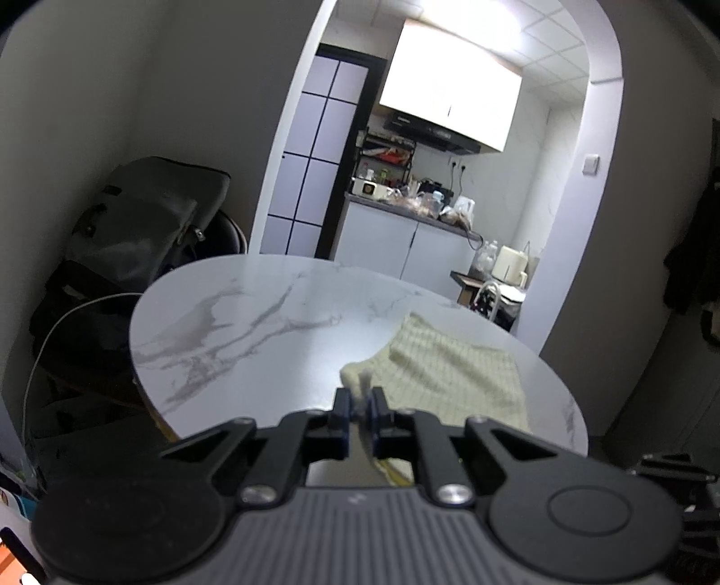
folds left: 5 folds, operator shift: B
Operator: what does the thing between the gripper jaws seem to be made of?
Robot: It looks like soft woven fabric.
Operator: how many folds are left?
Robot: There are 5 folds left.
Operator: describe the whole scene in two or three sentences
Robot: A dark two-jawed gripper reaches over a white table with grey veining and pinches the edge of a light-coloured cloth. A dark grey bag sits to the left of the table, with a thin white cable near it. Through a white arch there's a kitchen with white cabinets, a cluttered counter and a door with frosted-looking panes.
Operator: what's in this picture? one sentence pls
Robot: A black gripper is holding a pale cloth on a rounded white marble-look table, with a kitchen area visible through an archway behind it.
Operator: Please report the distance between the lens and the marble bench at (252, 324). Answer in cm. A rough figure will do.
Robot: 33 cm
